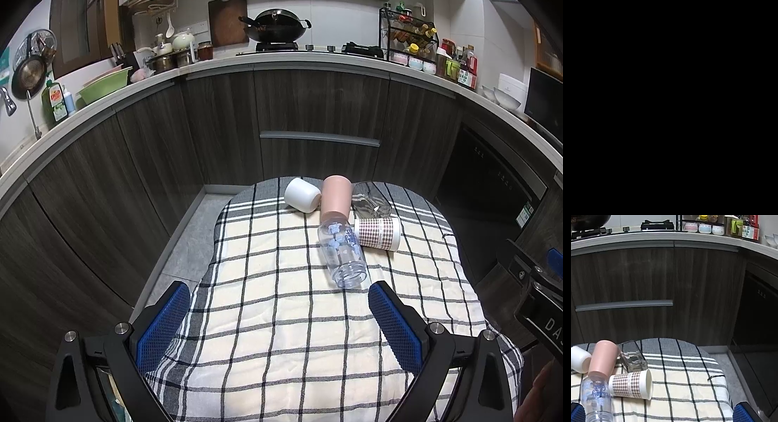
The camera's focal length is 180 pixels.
Point (661,245) sits 89.1 centimetres from the camera.
Of the two, point (624,415) and point (654,388), the one nearest the camera is point (624,415).
Point (744,241) appears at a camera distance of 87.1 centimetres.
The estimated distance from point (743,239) to point (654,388) is 98.0 centimetres.
The z-distance from the camera to point (743,239) is 97.8 centimetres.
The z-distance from the camera to point (740,383) is 101.5 centimetres.
